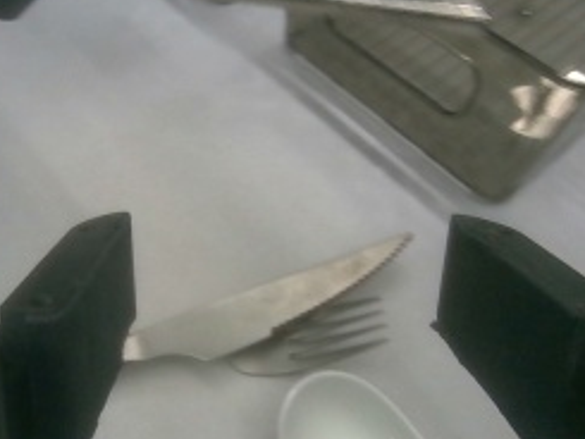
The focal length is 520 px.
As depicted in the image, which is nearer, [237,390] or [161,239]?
[237,390]

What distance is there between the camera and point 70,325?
66mm

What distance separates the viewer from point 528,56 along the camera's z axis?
0.627 ft

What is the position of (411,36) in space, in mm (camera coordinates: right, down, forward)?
(50, -77, 224)

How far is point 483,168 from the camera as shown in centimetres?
23.8

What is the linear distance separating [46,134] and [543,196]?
0.802 ft

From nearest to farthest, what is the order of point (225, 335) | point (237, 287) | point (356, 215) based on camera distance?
point (225, 335)
point (237, 287)
point (356, 215)

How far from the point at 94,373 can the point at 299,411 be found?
0.112 metres

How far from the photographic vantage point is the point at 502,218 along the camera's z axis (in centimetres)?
24.7

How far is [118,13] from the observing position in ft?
0.998

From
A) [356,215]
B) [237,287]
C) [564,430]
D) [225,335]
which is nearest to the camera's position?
[564,430]

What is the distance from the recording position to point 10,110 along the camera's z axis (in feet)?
0.849

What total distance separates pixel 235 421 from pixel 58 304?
141mm

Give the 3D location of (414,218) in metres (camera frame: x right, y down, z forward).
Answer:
(0.055, -0.001, 0.244)

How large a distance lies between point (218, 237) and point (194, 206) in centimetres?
2.0

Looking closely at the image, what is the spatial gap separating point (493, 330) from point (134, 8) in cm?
29.4

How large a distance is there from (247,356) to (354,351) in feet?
0.140

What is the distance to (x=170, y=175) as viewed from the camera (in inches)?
9.70

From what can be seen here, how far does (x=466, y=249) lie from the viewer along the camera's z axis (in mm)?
97

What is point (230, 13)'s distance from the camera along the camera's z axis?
311 mm

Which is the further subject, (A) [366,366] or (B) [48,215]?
(B) [48,215]

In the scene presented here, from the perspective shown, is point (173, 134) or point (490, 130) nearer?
point (490, 130)

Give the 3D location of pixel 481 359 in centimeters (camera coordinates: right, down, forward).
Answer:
(3.2, 2.4, 9.4)
